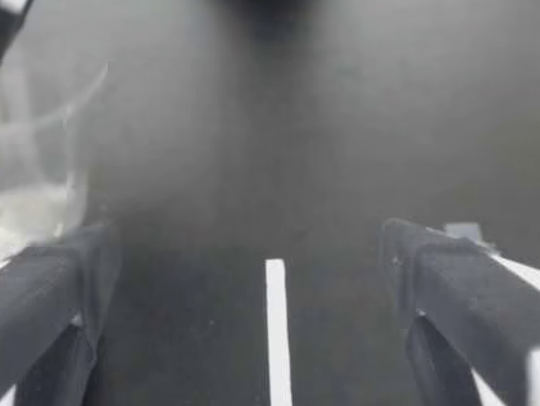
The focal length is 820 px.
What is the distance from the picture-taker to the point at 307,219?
45.4 cm

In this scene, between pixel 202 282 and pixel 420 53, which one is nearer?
pixel 202 282

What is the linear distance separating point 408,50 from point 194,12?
150 millimetres

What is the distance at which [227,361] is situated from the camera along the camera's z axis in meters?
0.400

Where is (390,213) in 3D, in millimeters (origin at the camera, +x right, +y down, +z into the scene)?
(67, 6, 455)

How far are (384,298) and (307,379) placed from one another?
6.1 centimetres

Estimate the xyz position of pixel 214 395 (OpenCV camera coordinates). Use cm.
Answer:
(-2.6, 9.1, 38.9)

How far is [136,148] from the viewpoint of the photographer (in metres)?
0.488

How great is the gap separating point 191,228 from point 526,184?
0.191m

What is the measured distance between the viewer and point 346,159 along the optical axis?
481mm

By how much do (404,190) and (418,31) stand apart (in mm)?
140

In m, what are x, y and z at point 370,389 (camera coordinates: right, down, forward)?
(0.047, 0.089, 0.390)

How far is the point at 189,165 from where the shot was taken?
47.9cm

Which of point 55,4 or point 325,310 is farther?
point 55,4

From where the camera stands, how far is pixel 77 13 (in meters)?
0.569

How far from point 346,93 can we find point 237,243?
5.25 inches

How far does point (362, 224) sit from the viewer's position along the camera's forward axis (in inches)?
17.78

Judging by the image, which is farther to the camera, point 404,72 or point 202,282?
point 404,72

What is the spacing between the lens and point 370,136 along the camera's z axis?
19.38 inches

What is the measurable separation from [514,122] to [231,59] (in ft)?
0.602

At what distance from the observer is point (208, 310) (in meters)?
0.418
